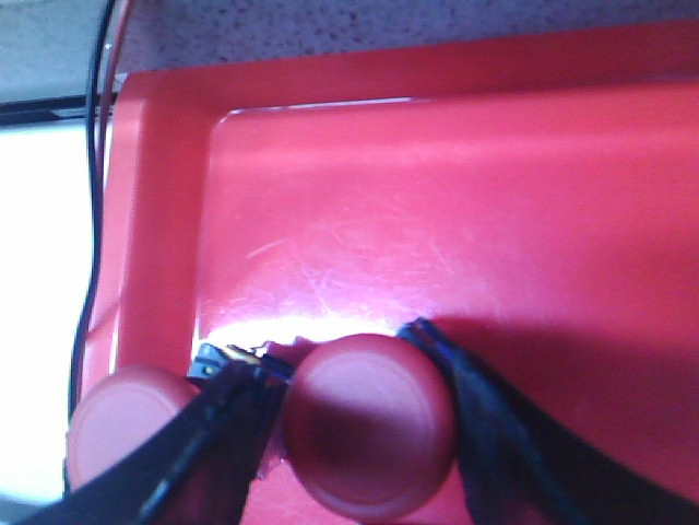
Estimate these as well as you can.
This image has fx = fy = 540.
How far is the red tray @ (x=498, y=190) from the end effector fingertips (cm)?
The gap from the gripper tips to the red tray is around 10.2 centimeters.

